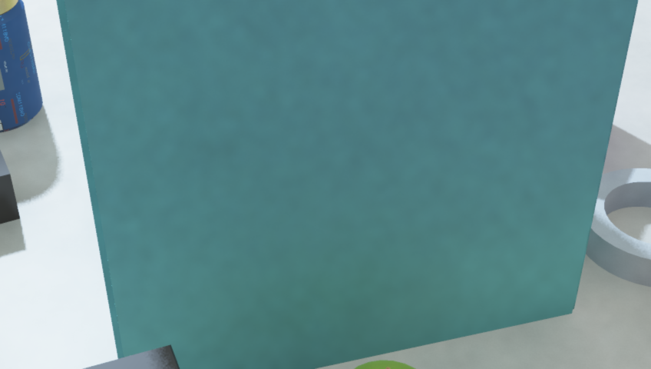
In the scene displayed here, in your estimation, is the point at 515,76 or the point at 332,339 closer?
the point at 515,76

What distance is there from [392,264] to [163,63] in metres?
0.201

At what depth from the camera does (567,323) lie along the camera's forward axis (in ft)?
2.191

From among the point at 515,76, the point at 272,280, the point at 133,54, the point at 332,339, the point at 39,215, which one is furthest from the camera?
the point at 39,215

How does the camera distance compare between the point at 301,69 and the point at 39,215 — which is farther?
the point at 39,215

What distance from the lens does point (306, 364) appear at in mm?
629

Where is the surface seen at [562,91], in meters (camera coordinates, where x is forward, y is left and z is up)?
(0.559, -0.133, 0.052)

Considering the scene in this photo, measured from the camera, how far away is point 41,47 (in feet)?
3.184

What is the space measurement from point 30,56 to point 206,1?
16.51 inches

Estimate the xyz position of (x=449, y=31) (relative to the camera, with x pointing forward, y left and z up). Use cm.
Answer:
(51.4, -6.4, 7.9)

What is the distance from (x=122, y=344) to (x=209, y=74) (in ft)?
0.589

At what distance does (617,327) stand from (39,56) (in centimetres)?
59.4

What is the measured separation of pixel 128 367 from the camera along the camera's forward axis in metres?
0.371

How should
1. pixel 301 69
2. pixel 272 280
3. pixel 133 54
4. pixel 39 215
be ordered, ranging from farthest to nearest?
1. pixel 39 215
2. pixel 272 280
3. pixel 301 69
4. pixel 133 54

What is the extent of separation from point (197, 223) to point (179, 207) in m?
0.016

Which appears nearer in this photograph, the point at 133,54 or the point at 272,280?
the point at 133,54

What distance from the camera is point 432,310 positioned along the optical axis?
634mm

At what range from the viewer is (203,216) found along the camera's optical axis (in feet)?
1.765

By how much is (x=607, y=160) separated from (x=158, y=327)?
1.386 feet

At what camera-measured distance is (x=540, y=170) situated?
1.935 feet

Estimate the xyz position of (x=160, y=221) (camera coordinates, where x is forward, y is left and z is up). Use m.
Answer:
(0.532, 0.088, -0.020)

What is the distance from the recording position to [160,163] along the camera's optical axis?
511 millimetres

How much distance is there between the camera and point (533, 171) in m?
0.588
